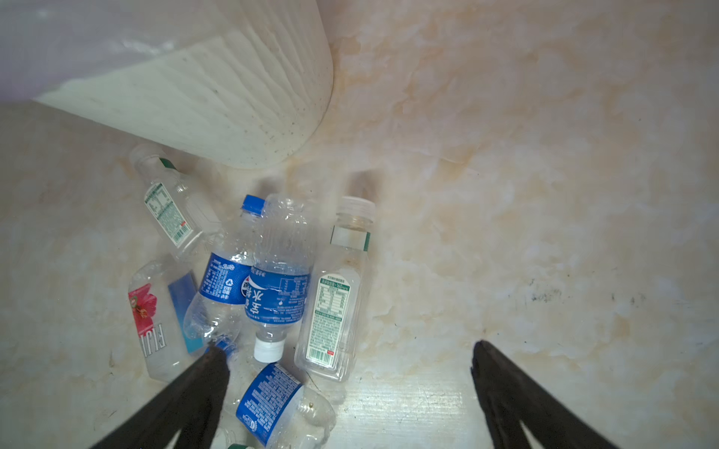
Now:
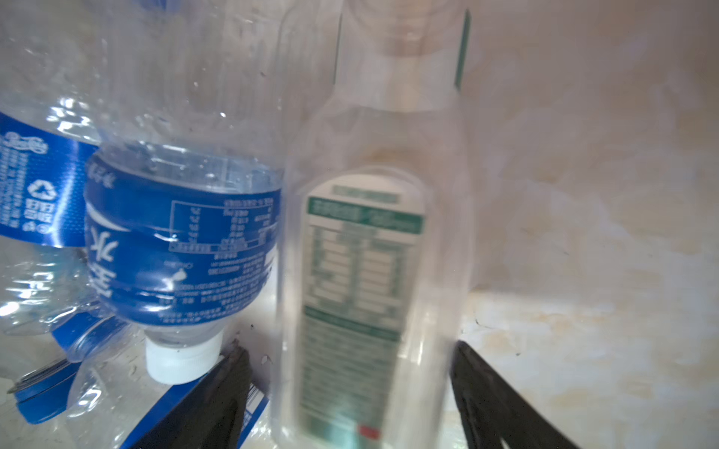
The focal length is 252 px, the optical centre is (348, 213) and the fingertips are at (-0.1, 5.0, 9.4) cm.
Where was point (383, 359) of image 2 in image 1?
[336, 327]
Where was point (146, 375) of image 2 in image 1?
[253, 360]
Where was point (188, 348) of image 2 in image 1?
[273, 343]
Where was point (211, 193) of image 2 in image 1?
[290, 275]
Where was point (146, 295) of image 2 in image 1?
[271, 310]
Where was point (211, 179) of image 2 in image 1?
[291, 271]
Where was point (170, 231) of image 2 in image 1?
[279, 288]
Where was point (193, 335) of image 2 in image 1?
[276, 337]
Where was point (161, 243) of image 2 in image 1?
[276, 292]
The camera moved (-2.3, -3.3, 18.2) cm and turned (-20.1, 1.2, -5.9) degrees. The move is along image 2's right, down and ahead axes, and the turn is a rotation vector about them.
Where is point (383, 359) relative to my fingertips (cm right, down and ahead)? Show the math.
Match in image 1: (336, 327)
Lens distortion: small, but non-square pixels can throw off triangulation
Estimated depth ≈ 8.6 cm
Right of the camera ≈ 1.2 cm
Down from the camera ≈ 4.7 cm
From the fingertips = (right, down, depth) − fingertips = (1.2, 4.7, 8.6) − (-0.1, 5.0, 9.4) = (1.3, -0.3, -0.8) cm
Would the fingertips close on that exact spot? yes
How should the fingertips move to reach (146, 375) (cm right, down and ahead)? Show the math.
Match in image 1: (253, 360)
Lens distortion: small, but non-square pixels can throw off triangulation
Estimated depth ≈ 11.8 cm
Right of the camera ≈ -9.5 cm
Down from the camera ≈ 7.1 cm
From the fingertips = (right, down, depth) − fingertips = (-9.5, 7.1, 11.8) − (-0.1, 5.0, 9.4) = (-9.4, 2.1, 2.4) cm
Would the fingertips close on that exact spot? no
